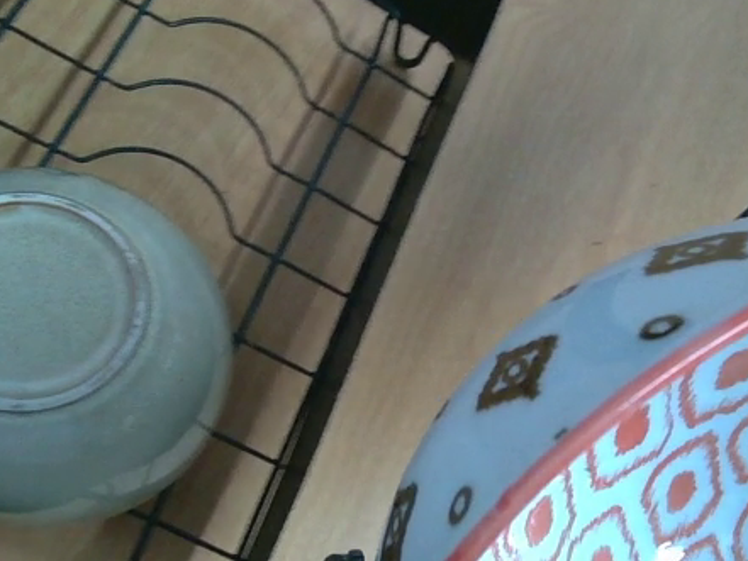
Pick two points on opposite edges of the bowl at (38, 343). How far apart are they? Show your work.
Physical span ≈ 9.9 cm
Edge pixels: (37, 170), (37, 521)
Apparent span = 521 - 170 = 351 px
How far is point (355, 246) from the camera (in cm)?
29.4
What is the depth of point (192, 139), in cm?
27.8
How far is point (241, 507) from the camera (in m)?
0.26
